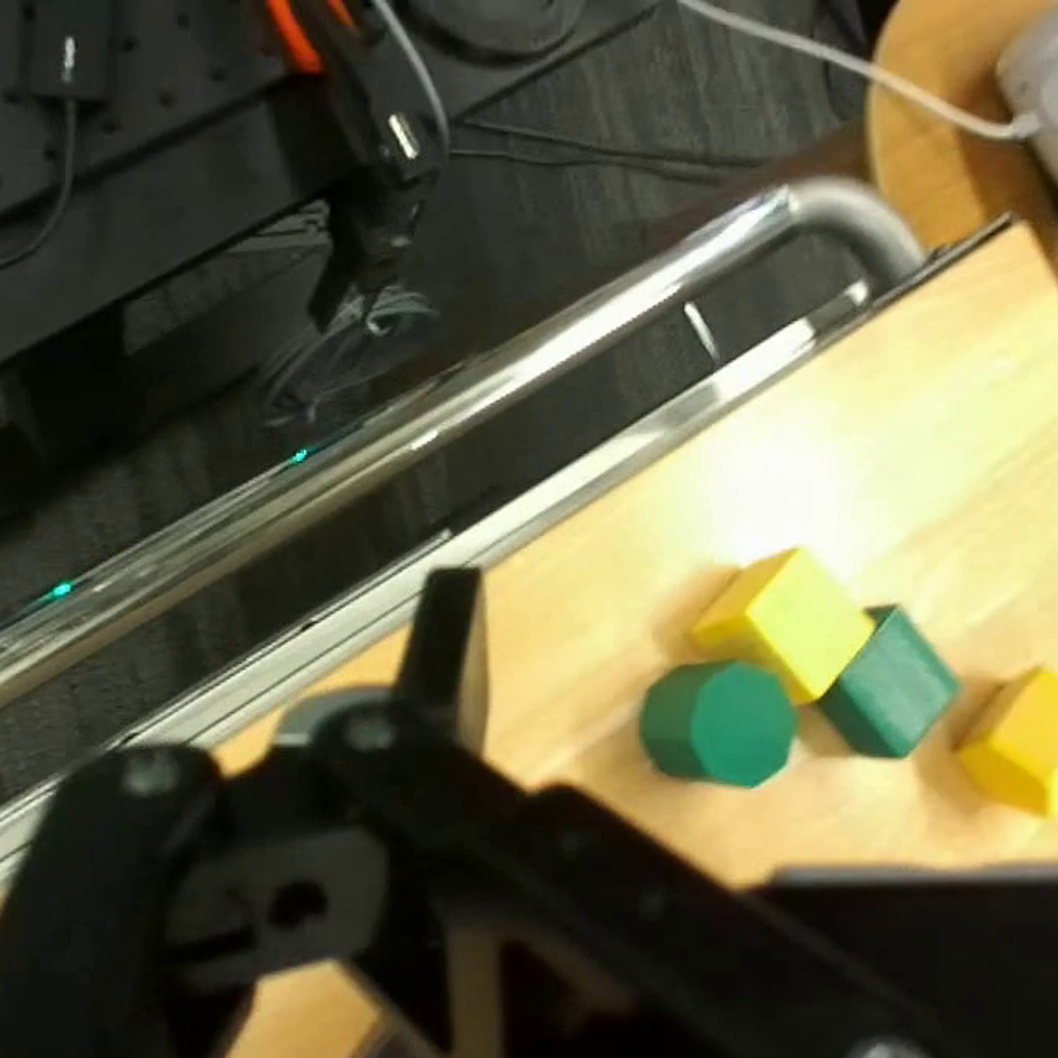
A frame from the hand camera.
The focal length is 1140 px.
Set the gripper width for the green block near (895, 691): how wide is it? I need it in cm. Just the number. 4.4
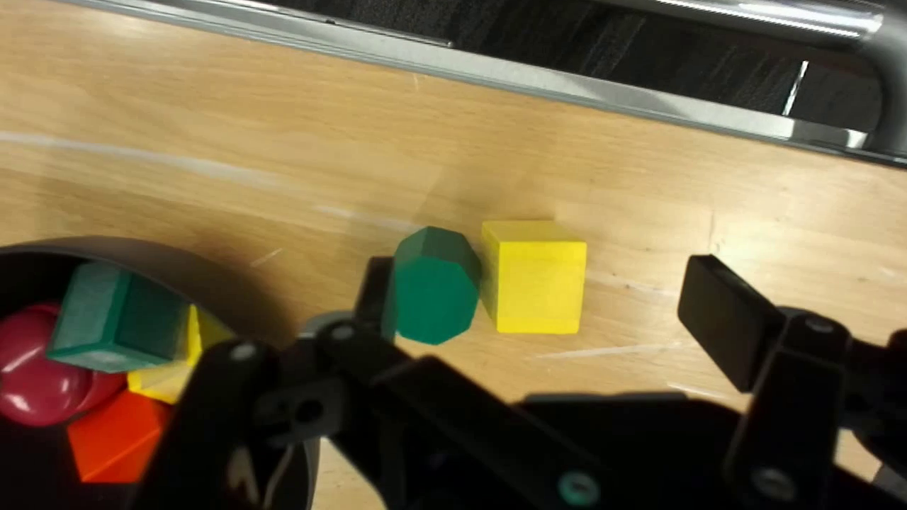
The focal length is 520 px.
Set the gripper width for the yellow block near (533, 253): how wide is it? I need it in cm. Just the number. 3.9
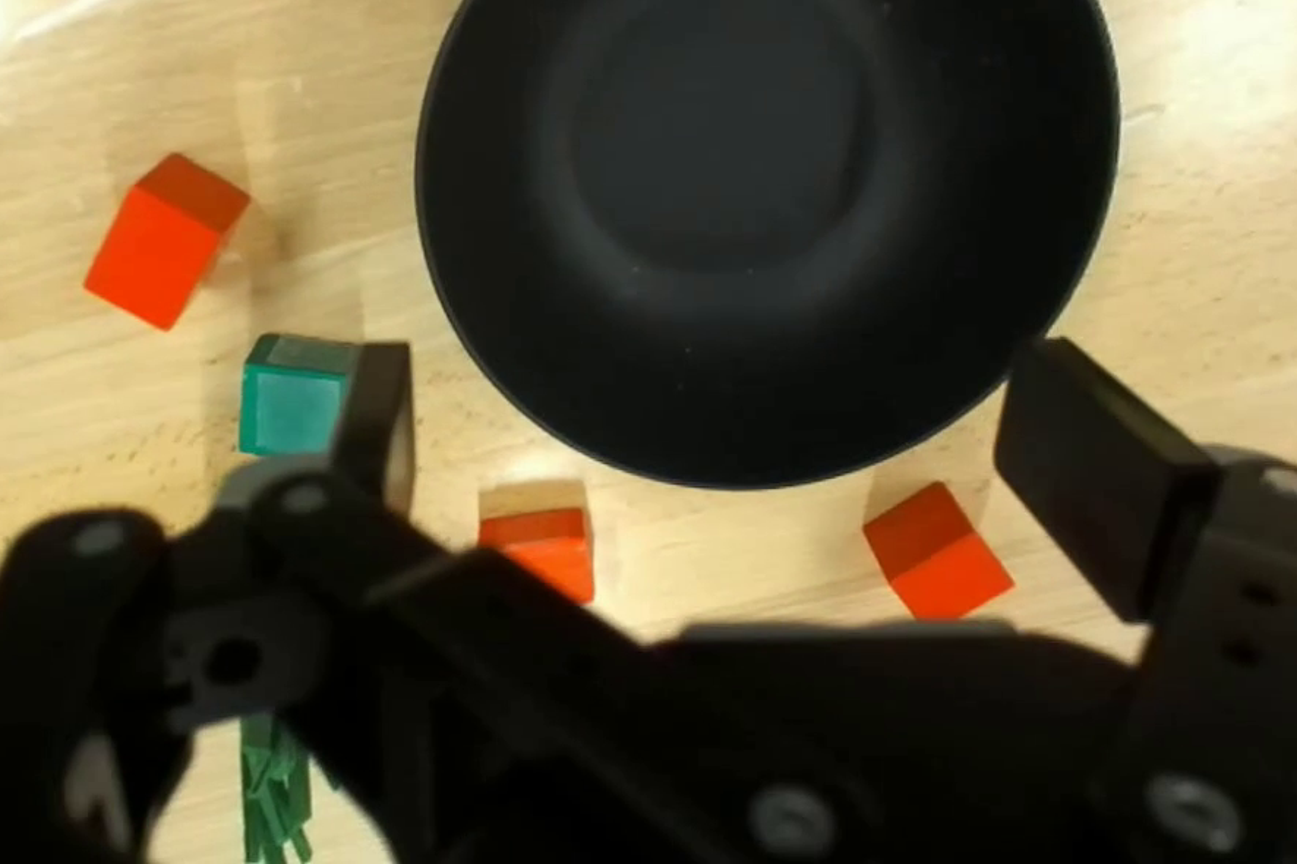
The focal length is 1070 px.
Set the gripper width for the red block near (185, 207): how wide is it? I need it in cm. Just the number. 2.8
